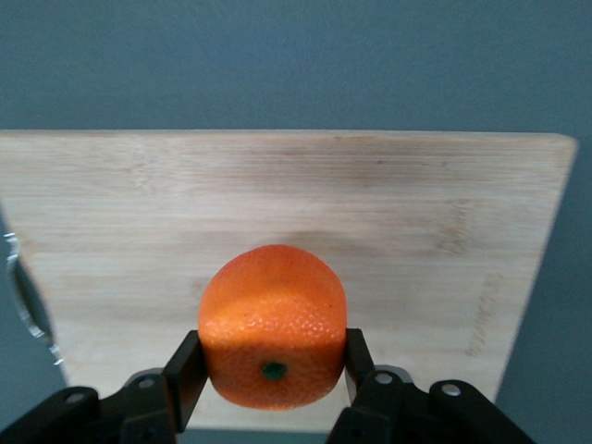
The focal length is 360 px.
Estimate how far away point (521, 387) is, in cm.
27.5
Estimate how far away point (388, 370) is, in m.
0.117
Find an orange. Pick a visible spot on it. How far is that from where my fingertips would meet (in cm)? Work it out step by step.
Where the fingertips would meet: at (276, 361), depth: about 16.4 cm
Orange: at (272, 318), depth: about 13.3 cm
Ahead = object depth - fingertip depth = 13.3 - 16.4 = -3.1 cm
Right of the fingertips: about 0.1 cm
Down from the fingertips: about -2.8 cm
Total distance = sqrt(ahead^2 + right^2 + down^2) = sqrt((-3.1)^2 + 0.1^2 + (-2.8)^2) = 4.2 cm
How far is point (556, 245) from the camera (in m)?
0.226
